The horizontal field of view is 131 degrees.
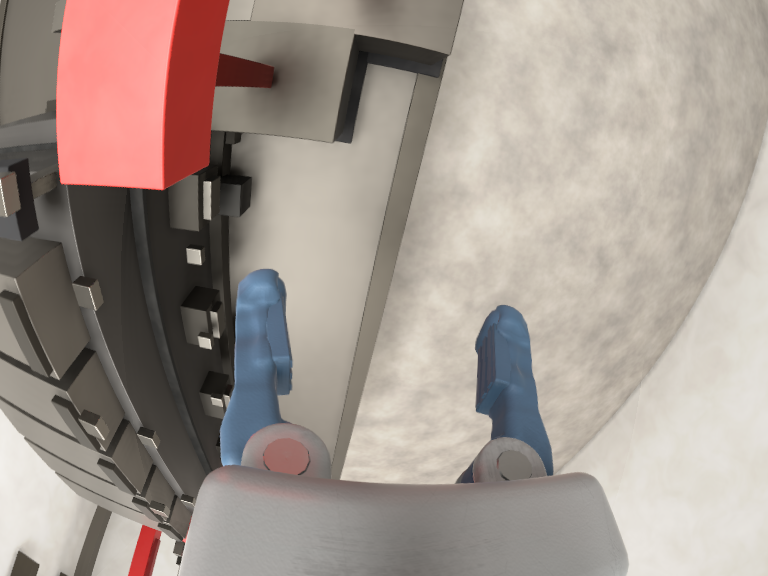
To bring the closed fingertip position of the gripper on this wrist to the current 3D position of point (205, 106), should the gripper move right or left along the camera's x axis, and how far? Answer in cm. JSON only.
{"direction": "left", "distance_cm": 12.9}

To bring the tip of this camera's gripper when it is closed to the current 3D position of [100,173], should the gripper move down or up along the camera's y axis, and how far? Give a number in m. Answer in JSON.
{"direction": "up", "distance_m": 0.085}

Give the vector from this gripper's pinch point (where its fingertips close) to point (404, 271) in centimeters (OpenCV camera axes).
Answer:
(10.5, -9.4, 161.1)

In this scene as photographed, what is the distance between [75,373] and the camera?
0.33 meters

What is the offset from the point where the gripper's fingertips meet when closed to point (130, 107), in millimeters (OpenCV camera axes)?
(-152, -116, 16)

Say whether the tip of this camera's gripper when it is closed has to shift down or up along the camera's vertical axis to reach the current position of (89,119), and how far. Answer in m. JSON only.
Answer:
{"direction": "up", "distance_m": 0.117}

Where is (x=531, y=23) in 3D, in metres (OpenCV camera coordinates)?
(0.659, -1.182, 1.068)

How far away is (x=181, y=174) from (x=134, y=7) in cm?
11.9

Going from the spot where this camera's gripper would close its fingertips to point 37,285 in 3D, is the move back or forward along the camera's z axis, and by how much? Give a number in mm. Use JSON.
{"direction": "forward", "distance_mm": 119}

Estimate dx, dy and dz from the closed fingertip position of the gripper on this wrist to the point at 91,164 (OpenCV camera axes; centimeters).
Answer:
(-19.7, -9.1, 3.0)

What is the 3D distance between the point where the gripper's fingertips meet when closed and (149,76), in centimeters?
18.7

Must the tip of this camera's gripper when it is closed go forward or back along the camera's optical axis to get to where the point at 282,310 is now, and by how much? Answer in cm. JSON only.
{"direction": "back", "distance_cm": 2.5}

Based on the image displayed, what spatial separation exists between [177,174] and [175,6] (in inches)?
4.27

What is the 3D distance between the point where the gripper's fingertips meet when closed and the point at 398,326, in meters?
1.82

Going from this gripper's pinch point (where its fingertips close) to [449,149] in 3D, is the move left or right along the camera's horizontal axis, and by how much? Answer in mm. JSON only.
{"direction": "right", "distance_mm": 294}

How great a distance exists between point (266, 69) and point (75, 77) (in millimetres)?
296

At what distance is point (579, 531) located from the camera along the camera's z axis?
1.51 inches

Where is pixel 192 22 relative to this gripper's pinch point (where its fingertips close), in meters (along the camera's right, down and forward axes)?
(-0.116, -0.167, 0.010)

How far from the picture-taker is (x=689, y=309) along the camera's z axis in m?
2.00

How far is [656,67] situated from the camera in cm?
109.6
